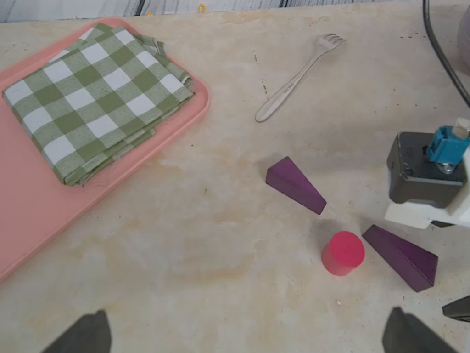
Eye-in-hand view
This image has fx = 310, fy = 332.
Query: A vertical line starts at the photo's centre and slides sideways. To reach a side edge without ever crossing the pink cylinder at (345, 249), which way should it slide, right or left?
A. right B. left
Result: B
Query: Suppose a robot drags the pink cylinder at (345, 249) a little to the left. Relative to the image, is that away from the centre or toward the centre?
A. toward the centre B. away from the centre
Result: A
